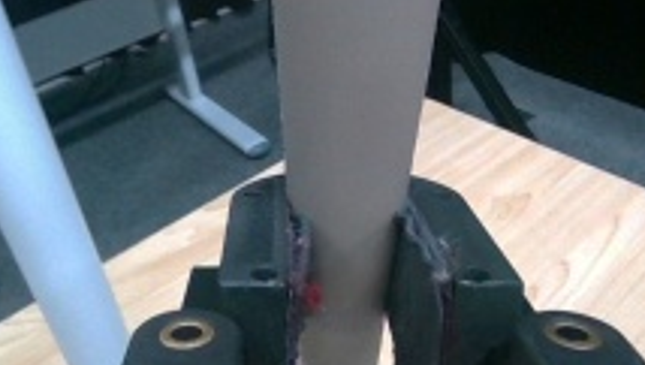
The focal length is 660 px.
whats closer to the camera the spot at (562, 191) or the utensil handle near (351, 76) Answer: The utensil handle near (351, 76).
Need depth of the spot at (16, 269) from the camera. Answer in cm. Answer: 137.2 centimetres.
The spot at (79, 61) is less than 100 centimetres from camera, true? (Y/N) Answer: N.
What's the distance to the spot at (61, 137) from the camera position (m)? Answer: 1.756 metres.
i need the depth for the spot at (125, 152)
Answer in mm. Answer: 1658 millimetres.
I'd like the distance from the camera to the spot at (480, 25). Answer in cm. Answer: 155.7 centimetres.
